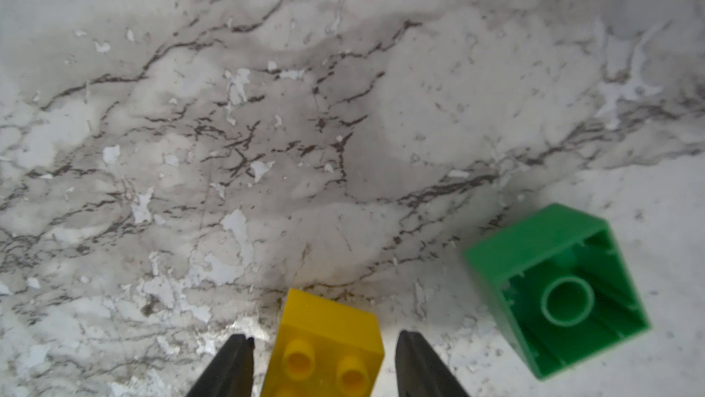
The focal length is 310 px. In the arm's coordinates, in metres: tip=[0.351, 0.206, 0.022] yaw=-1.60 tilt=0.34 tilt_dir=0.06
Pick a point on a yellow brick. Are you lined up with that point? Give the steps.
Yellow brick: pixel (321, 378)
Going straight down, the gripper lands at: (318, 354)
Offset right in the picture ≈ 0.001 m
Offset up in the picture ≈ -0.003 m
Picture right, in the arm's axes = (cos(yaw), sin(yaw)) = (cos(-1.60), sin(-1.60)) = (-0.029, -1.000)
Picture up, in the arm's axes = (-sin(yaw), cos(yaw)) = (1.000, -0.029)
Move = offset right × picture right + offset up × picture up = 0.001 × (-0.029, -1.000) + (-0.003) × (1.000, -0.029) = (-0.003, -0.001) m
Goal = tip + move = (0.351, 0.206) + (-0.003, -0.001) = (0.348, 0.205) m
Length of the move = √((-0.003)² + (-0.001)²) = 0.003 m
Lined up (within 0.02 m)? 0.003 < 0.02, so yes
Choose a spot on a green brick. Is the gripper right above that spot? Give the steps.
Green brick: pixel (556, 292)
Going straight down, the gripper lands at: (318, 354)
Offset right in the picture ≈ 0.067 m
Offset up in the picture ≈ 0.022 m
Picture right, in the arm's axes = (cos(yaw), sin(yaw)) = (cos(-1.60), sin(-1.60)) = (-0.029, -1.000)
Picture up, in the arm's axes = (-sin(yaw), cos(yaw)) = (1.000, -0.029)
Move = offset right × picture right + offset up × picture up = 0.067 × (-0.029, -1.000) + 0.022 × (1.000, -0.029) = (0.020, -0.068) m
Goal = tip + move = (0.351, 0.206) + (0.020, -0.068) = (0.371, 0.138) m
Length of the move = √(0.020² + (-0.068)²) = 0.071 m
Lined up (within 0.02 m)? 0.071 ≥ 0.02, so no
